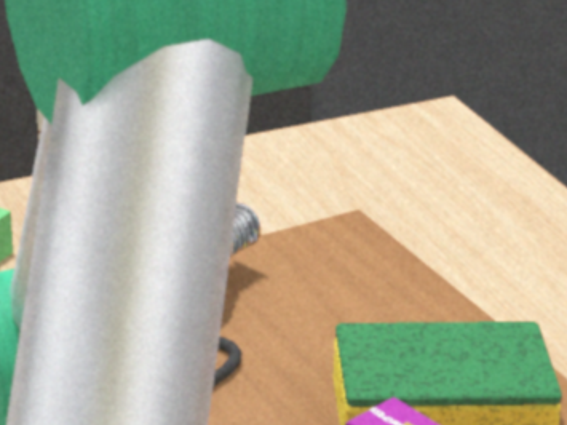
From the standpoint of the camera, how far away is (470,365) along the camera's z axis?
90.4 centimetres

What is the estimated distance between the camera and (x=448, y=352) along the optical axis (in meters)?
0.91

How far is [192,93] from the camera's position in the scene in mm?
524

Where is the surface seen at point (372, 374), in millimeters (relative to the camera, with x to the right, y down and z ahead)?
(43, 78, 894)

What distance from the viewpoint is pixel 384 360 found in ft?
2.97

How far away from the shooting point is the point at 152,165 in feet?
1.69

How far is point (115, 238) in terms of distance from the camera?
511 millimetres

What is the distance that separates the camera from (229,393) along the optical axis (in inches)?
36.86

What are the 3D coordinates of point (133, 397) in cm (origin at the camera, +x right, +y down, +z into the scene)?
(-4.1, 5.0, 50.1)

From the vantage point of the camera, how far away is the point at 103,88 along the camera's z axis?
20.61 inches

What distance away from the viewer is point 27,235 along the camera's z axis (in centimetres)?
65.1
